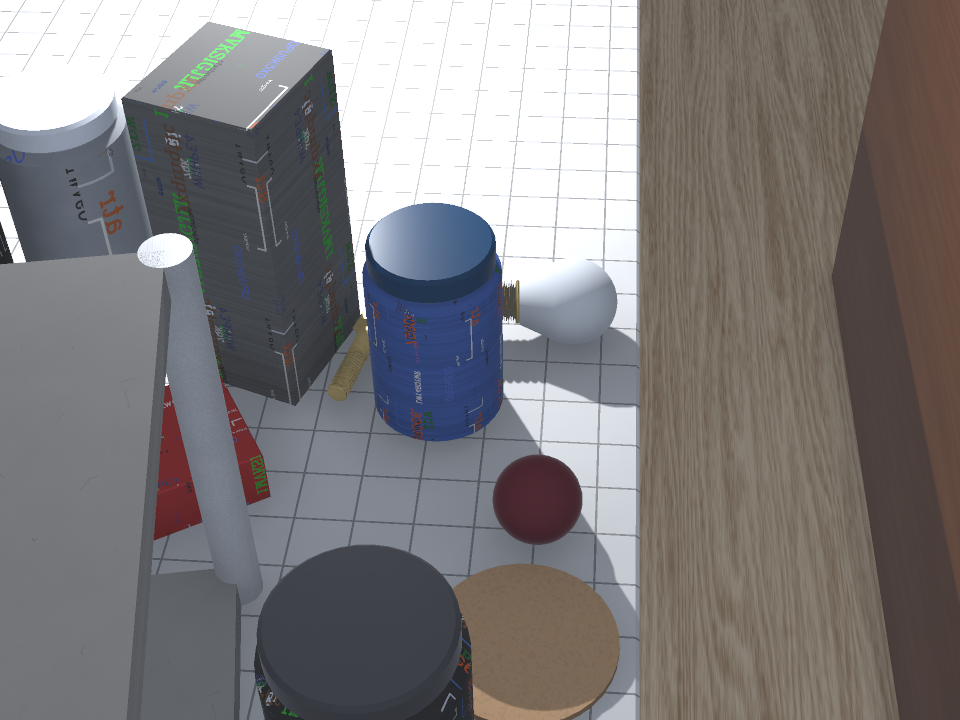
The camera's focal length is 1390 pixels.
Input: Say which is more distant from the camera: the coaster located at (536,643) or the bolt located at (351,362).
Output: The bolt is the more distant one.
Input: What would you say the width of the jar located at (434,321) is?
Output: Just about 6.9cm.
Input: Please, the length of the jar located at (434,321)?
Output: around 12.6cm
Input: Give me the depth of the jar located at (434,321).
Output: 68.6cm, roughly.
